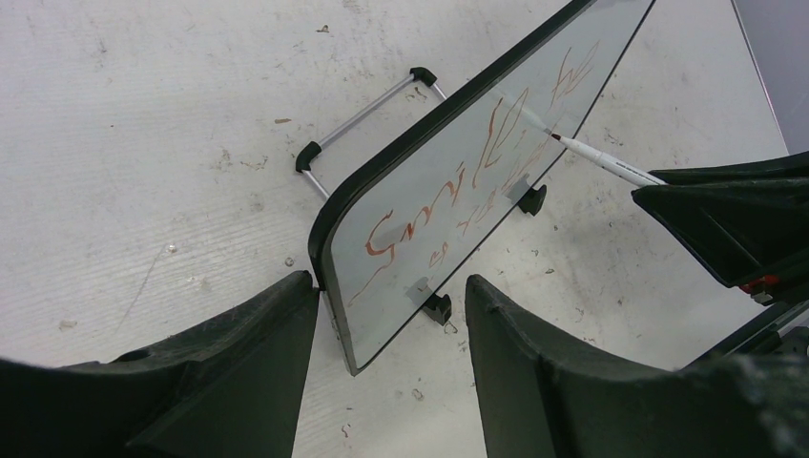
(1) Would the marker near (628, 172) remain out ahead of the end effector after it moves 5.8 cm forward? Write 1 for yes and 0 for no.
Solution: 1
(2) Which way is the marker near (628, 172) from the fingertips, left or right, and how far (centimetres)? Just the number. Count left as positive.
Solution: -15.6
(3) Estimate how far the whiteboard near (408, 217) sits to the left or right of the gripper tips. (Unit: centimetres) Just the number. Positive means left.
Solution: -0.7
(4) Can you tell how far the whiteboard is from the camera (centimetres)? Just the number.
Solution: 15.9
